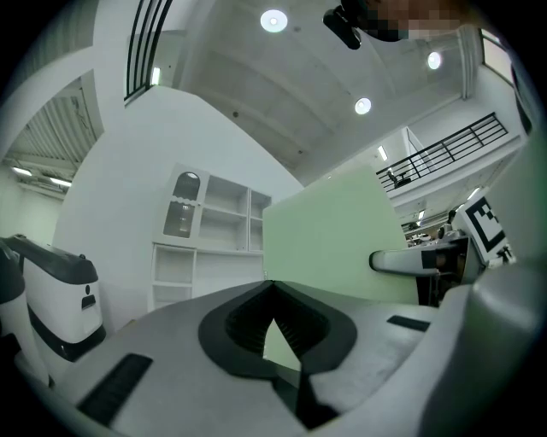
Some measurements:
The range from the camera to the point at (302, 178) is 5.66 m.
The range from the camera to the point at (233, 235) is 1.24 m.
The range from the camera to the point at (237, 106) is 3.36 m.
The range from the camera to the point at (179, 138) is 1.18 m.
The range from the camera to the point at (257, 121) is 3.95 m.
